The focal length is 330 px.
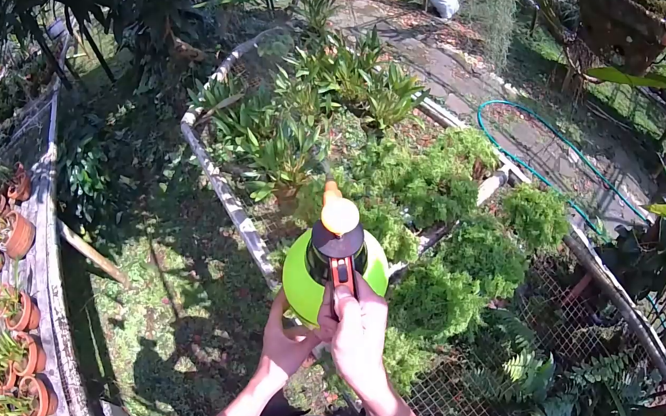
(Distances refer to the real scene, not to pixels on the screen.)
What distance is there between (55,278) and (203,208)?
106.2 centimetres

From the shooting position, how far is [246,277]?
1609 millimetres

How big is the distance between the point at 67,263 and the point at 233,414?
2054 mm

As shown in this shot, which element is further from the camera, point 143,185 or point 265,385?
point 143,185

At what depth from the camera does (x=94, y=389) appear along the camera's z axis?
40.67 inches

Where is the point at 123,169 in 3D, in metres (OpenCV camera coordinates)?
(-1.472, -0.285, 1.956)

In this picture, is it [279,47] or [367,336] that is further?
[279,47]

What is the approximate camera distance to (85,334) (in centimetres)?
135.7

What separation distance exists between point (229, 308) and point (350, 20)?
2622 mm

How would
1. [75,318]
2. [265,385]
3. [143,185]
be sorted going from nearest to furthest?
[265,385]
[75,318]
[143,185]

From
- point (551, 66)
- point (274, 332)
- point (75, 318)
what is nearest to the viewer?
point (274, 332)

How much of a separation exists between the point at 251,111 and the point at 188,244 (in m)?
0.95

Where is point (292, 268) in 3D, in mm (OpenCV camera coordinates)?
(-52, 79, 416)

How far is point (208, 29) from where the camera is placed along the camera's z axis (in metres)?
1.70

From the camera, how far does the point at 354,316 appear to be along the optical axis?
0.28m

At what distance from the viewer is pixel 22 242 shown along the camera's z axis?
2.685 ft

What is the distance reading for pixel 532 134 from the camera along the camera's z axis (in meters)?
1.92

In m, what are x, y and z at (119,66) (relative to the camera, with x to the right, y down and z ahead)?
(-2.099, -1.474, 2.541)

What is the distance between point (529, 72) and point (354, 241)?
284.5 cm

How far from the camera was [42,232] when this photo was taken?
916mm

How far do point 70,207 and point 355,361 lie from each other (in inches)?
84.72

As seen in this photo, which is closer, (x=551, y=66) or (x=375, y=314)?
(x=375, y=314)

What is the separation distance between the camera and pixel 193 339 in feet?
4.60
